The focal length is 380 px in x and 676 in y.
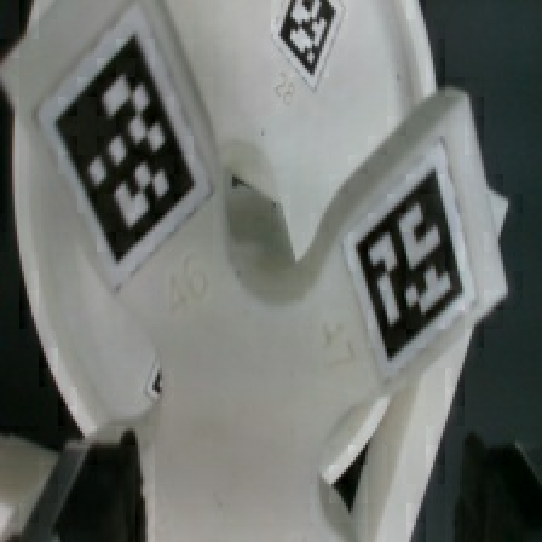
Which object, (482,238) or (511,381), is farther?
(511,381)

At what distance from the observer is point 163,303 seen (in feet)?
0.275

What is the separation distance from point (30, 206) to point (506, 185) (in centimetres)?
24.7

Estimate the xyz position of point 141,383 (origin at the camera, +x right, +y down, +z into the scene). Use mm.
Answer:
(-73, 36, 210)

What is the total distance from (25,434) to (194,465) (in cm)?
16.9

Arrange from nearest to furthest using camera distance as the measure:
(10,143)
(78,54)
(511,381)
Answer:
(78,54) → (10,143) → (511,381)

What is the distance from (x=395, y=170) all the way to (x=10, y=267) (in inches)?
7.68

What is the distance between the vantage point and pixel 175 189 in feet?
0.259

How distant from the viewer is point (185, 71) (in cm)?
7.7

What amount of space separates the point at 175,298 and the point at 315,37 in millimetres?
129

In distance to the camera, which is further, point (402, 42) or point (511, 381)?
point (511, 381)

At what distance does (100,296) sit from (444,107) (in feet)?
0.570

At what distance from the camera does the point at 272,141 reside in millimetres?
194

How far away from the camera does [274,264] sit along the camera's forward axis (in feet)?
0.337

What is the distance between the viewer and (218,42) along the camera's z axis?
0.182 meters

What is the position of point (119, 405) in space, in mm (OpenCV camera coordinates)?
(-84, 42, 209)

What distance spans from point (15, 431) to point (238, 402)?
183mm

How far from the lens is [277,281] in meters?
0.093

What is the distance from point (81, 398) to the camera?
198mm

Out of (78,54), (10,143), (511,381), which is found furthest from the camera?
(511,381)

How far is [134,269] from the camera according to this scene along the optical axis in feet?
0.267

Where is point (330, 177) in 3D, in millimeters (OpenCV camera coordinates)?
(29, -26, 201)

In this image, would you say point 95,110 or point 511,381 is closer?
point 95,110
